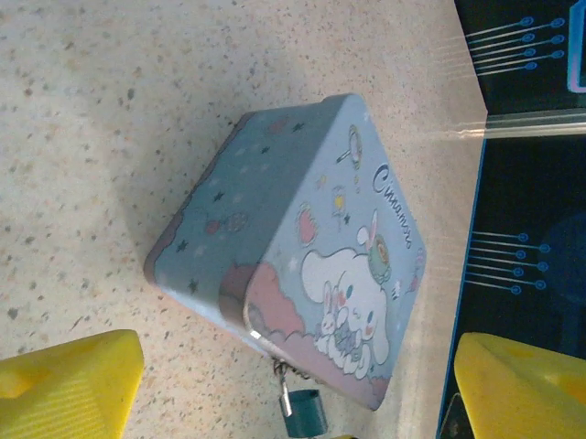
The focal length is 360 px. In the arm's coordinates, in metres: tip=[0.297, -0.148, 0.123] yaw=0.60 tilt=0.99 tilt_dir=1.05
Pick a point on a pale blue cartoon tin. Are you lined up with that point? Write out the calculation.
Pale blue cartoon tin: at (291, 246)
Spot straight below the gripper: (97, 279)
Offset right in the picture ≈ 0.047 m
Offset up in the picture ≈ 0.016 m
Picture right, in the arm's axes = (cos(yaw), sin(yaw)) = (cos(0.60), sin(0.60)) = (0.825, 0.565)
Picture up, in the arm's axes = (-sin(yaw), cos(yaw)) = (-0.565, 0.825)
Move = offset right · picture right + offset up · picture up = 0.047 · (0.825, 0.565) + 0.016 · (-0.565, 0.825) = (0.030, 0.040) m
New position = tip + move = (0.297, -0.148) + (0.030, 0.040) = (0.327, -0.108) m
Distance to move = √(0.030² + 0.040²) = 0.050 m
Lined up (within 0.02 m)? 0.050 ≥ 0.02, so no
